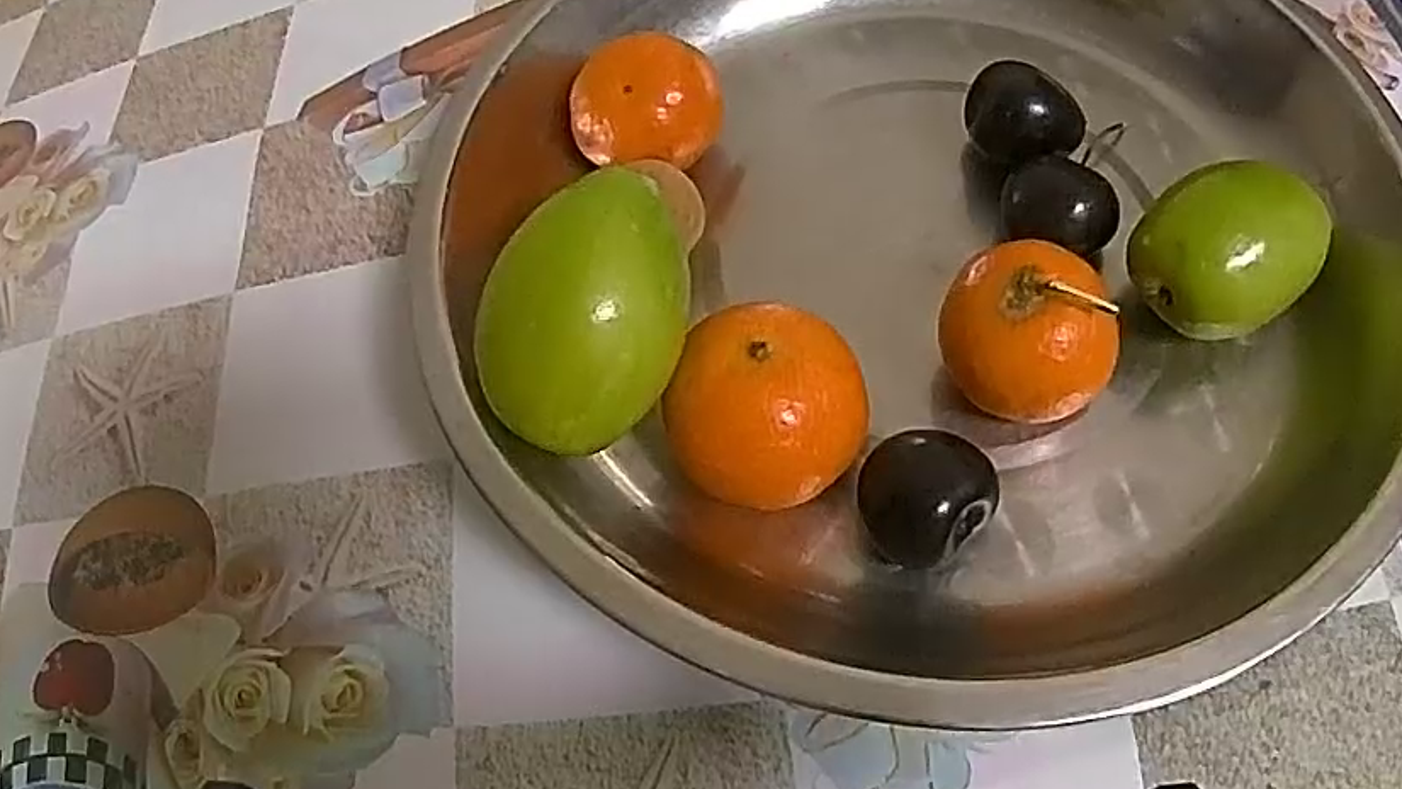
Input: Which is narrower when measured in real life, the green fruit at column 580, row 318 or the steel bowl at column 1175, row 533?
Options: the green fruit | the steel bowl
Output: the green fruit
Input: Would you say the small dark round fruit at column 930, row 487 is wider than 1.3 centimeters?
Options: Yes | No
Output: Yes
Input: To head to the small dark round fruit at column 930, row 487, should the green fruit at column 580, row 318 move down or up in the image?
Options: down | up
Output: down
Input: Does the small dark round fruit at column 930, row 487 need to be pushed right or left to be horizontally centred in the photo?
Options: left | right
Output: left
